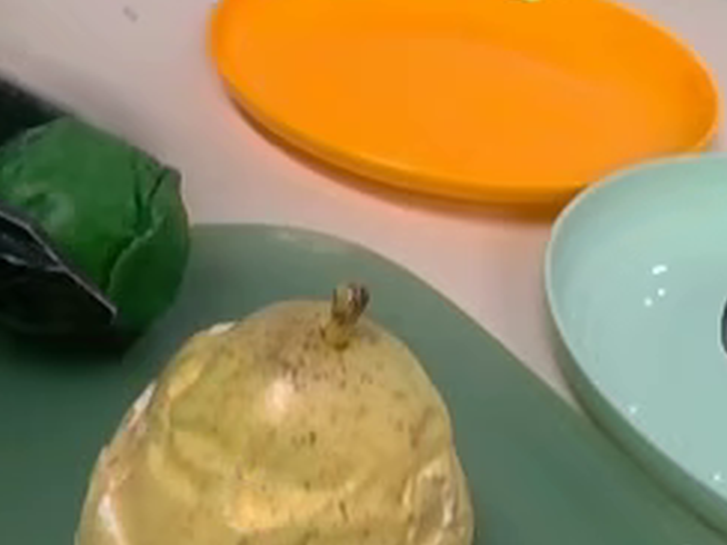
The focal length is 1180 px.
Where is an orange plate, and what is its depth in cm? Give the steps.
Location: (445, 78)
Edges: (213, 35), (717, 124)
Size in pixels = √((717 − 213)² + (124 − 35)²) = 512 px
Physical size ≈ 19.6 cm
Distance = focal length × physical size / size in pixels = 1180 × 19.6 / 512 = 45.2 cm
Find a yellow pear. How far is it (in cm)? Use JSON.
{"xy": [281, 525], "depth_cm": 19.0}
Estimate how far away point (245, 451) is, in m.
0.190
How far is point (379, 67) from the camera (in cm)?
48.1
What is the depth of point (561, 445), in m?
0.304
